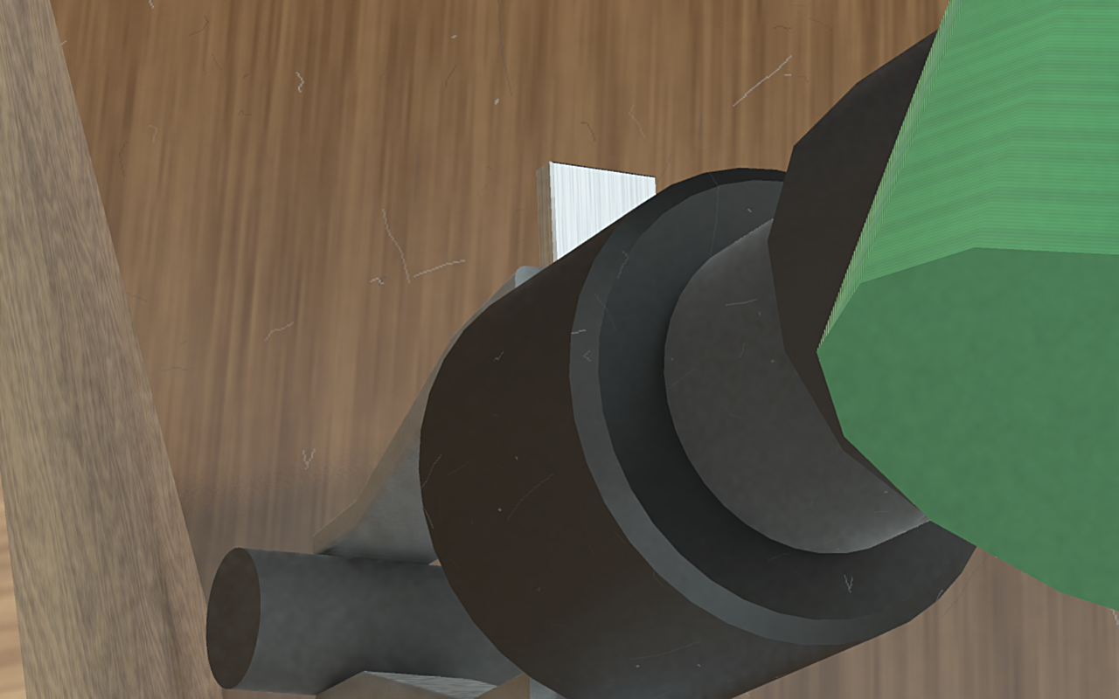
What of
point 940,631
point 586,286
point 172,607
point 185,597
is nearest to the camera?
point 586,286

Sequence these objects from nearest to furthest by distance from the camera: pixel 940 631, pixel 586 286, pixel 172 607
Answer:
pixel 586 286 → pixel 172 607 → pixel 940 631

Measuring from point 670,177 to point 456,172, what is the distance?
0.176ft

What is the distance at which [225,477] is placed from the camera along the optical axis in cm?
91.7

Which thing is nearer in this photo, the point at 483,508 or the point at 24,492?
the point at 24,492

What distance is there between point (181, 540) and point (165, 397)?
0.12 m

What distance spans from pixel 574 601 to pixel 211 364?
35.2 cm

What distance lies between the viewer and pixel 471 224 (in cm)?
94.8

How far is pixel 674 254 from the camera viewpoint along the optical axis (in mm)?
586

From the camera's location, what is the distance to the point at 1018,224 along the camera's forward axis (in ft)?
1.44

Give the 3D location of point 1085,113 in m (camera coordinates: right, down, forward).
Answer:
(0.061, -0.027, 0.443)

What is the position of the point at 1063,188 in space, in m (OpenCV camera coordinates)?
(0.058, -0.018, 0.438)

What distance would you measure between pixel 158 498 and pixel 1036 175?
341 mm

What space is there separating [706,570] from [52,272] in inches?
4.20

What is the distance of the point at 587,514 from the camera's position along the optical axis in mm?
576

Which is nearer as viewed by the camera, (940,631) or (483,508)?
(483,508)

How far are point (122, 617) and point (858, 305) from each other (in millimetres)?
171

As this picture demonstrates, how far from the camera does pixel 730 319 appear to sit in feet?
1.84

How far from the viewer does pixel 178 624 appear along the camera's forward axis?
74.8cm

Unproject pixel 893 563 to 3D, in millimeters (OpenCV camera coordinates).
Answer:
(51, 33, 589)

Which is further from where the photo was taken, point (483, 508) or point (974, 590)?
point (974, 590)

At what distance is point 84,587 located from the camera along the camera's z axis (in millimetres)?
520

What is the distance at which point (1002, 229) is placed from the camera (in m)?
0.44
